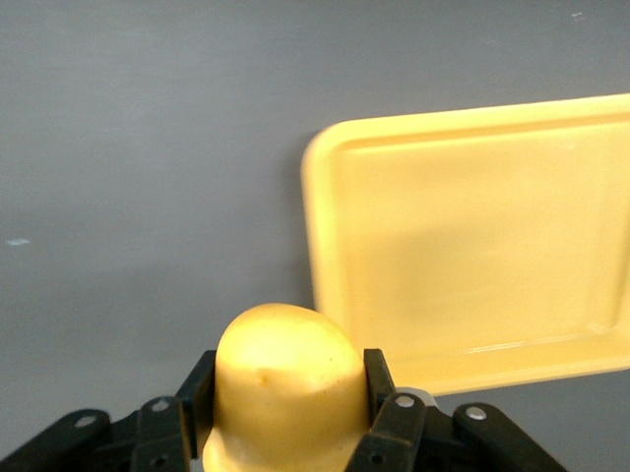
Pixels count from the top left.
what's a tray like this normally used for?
holding or carrying items
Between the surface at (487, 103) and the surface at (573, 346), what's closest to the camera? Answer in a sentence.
For the surface at (487, 103) versus the surface at (573, 346), closer to the camera is the surface at (487, 103).
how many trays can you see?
one
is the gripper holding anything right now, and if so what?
Yes, it has a smooth, rounded yellow object between its fingers.
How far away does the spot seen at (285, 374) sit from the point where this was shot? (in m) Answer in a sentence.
The spot seen at (285, 374) is at a depth of 0.126 m.
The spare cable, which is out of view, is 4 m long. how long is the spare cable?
The spare cable is 4 m long.
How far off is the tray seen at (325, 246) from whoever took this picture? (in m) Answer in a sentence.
The camera sees the tray seen at (325, 246) at a depth of 0.315 m.
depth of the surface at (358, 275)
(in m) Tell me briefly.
The depth at the surface at (358, 275) is 0.349 m.
